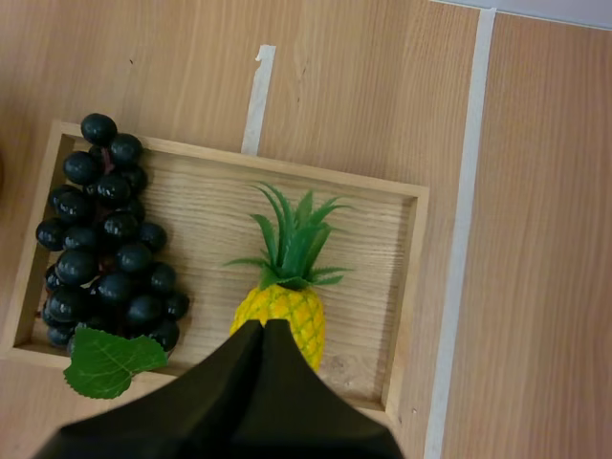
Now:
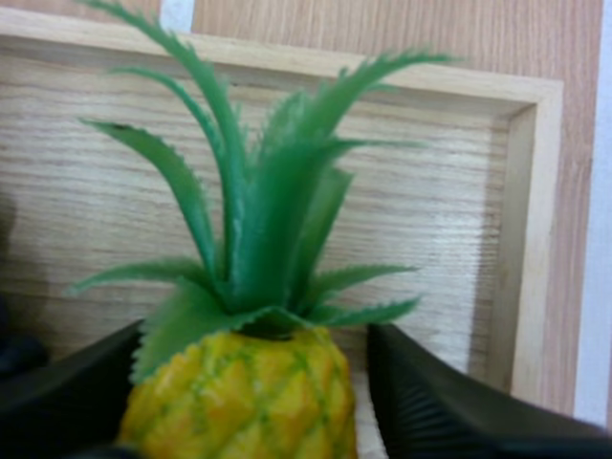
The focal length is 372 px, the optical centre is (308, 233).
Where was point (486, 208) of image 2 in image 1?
[397, 242]
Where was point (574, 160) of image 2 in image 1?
[445, 219]
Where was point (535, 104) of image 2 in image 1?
[417, 197]
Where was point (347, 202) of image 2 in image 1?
[331, 237]
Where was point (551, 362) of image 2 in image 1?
[429, 319]
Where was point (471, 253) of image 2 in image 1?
[389, 263]
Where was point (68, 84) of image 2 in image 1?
[201, 173]
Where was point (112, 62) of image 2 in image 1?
[224, 165]
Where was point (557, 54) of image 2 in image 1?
[440, 166]
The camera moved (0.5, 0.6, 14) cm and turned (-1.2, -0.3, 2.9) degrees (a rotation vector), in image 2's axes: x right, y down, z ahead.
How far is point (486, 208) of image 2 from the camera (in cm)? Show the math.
Same point in image 1: (397, 242)
Lens distortion: small
Corrected for the turn = (397, 242) rotated by (1.2, 0.3, -2.9) degrees = (399, 230)
Shift in x = 399 - 486 = -87 px
Pixels from centre = 399 - 308 = 91 px
Depth = (focal length * move right - pixels from centre * move ahead) / shift = (372 * 0.5 - 91 * 14) / (-87) = (186 - 1274) / (-87) = -1088 / (-87) = 12.5 cm
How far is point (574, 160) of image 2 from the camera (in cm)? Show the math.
Same point in image 1: (445, 219)
Lens distortion: small
Corrected for the turn = (445, 219) rotated by (1.2, 0.3, -2.9) degrees = (446, 204)
Shift in x = 446 - 574 = -128 px
Pixels from centre = 446 - 308 = 138 px
Depth = (focal length * move right - pixels from centre * move ahead) / shift = (372 * 0.5 - 138 * 14) / (-128) = (186 - 1932) / (-128) = -1746 / (-128) = 13.6 cm
